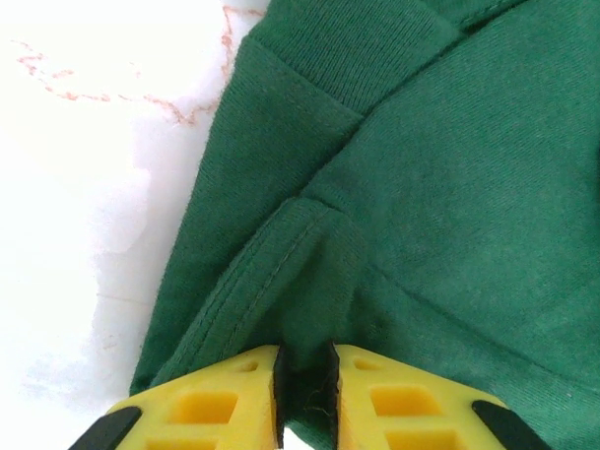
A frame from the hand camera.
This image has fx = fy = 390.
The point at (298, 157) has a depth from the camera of 8 centimetres.
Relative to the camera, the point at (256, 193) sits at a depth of 8 centimetres.
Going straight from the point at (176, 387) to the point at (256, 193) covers 4 centimetres.
